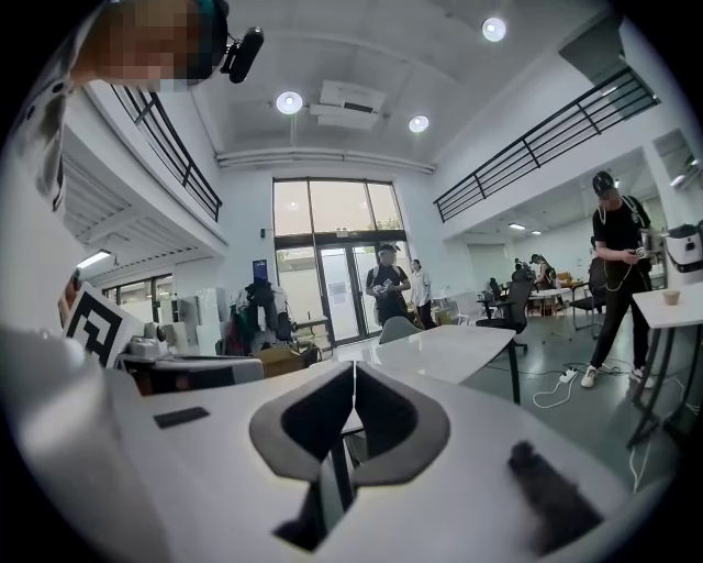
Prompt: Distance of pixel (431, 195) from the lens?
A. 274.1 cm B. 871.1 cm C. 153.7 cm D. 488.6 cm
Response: D

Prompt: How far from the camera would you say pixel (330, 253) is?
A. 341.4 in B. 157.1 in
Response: B

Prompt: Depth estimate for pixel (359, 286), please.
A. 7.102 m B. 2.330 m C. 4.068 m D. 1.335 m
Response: C

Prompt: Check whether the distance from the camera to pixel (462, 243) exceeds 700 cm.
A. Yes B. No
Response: B

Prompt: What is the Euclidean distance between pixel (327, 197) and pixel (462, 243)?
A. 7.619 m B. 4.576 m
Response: B

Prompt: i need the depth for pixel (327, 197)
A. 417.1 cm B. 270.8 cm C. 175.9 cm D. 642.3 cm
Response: A

